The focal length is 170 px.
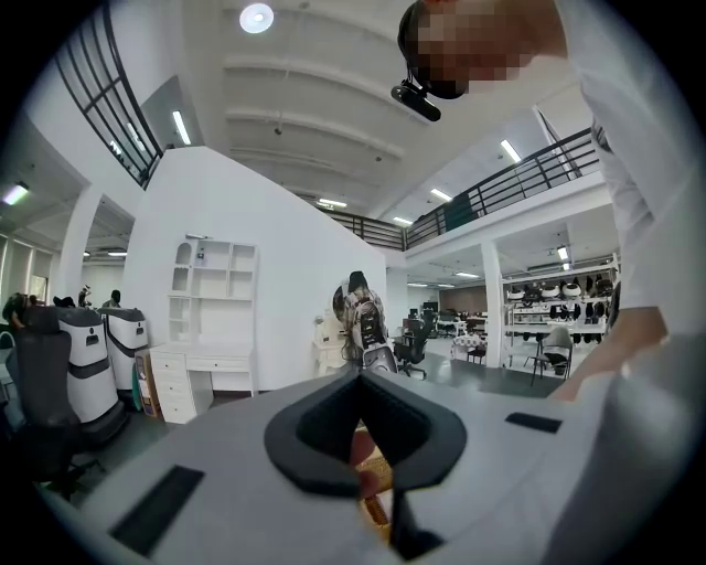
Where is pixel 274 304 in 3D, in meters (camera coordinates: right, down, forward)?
(-0.958, 0.230, 1.844)

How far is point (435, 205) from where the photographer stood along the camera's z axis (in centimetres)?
589.4

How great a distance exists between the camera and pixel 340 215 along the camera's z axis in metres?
4.057

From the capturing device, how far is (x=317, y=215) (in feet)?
7.275

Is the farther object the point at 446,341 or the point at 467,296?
the point at 467,296

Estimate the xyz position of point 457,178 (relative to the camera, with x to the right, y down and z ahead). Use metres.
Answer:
(3.454, -3.621, 4.591)

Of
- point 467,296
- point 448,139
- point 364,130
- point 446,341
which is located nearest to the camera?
point 448,139

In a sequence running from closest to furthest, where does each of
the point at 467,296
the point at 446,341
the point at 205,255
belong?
the point at 205,255 → the point at 446,341 → the point at 467,296

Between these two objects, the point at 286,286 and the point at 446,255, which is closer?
the point at 286,286

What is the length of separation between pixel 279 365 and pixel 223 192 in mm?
2318

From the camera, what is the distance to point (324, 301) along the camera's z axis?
7.004 feet

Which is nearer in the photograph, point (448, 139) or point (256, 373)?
point (256, 373)

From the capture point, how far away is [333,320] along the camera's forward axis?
6.776ft

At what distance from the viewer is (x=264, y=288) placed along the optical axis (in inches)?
71.34

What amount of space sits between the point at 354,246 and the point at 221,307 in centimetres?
189.8

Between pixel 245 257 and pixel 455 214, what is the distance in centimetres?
395.0

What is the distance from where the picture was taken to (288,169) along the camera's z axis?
15.778 ft

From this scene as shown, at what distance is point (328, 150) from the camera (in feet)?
13.999

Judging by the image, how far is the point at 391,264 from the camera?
14.104 feet

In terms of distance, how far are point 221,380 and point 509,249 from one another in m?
6.059

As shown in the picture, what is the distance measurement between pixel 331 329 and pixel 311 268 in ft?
2.657

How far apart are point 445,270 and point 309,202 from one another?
5708mm

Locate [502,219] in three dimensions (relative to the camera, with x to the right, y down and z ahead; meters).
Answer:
(2.464, -1.102, 2.158)
